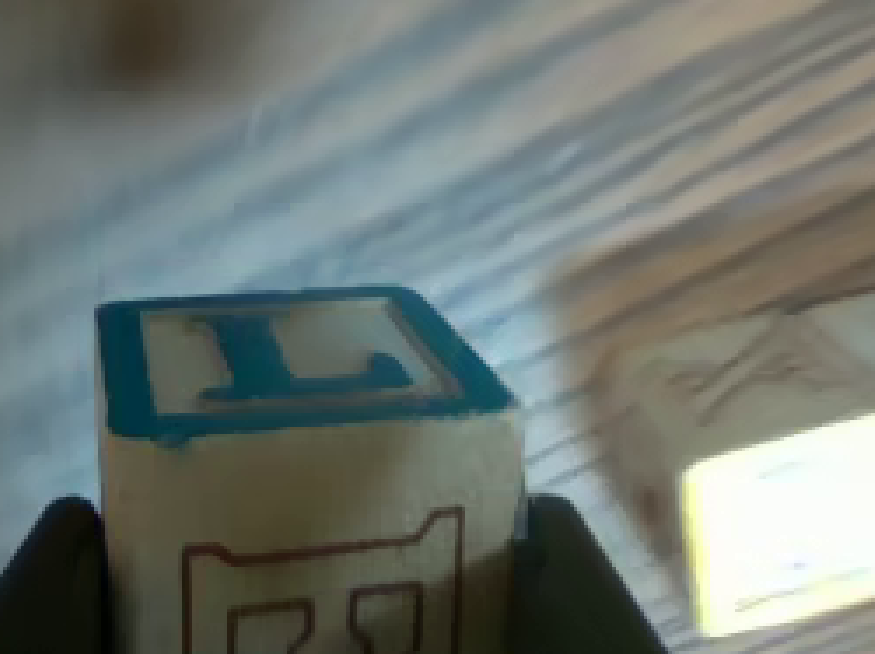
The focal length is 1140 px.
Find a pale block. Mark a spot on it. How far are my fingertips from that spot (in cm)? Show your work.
Where the fingertips would meet: at (282, 565), depth ≈ 9.5 cm
Pale block: at (309, 417), depth ≈ 8.1 cm
Ahead = object depth − fingertip depth = 8.1 − 9.5 = -1.4 cm
Right of the fingertips ≈ 0.2 cm
Down from the fingertips ≈ -1.6 cm
Total distance = √(ahead² + right² + down²) = √((-1.4)² + 0.2² + (-1.6)²) = 2.1 cm
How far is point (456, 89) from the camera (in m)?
0.155
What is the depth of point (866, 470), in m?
0.148
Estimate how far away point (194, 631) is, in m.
0.081
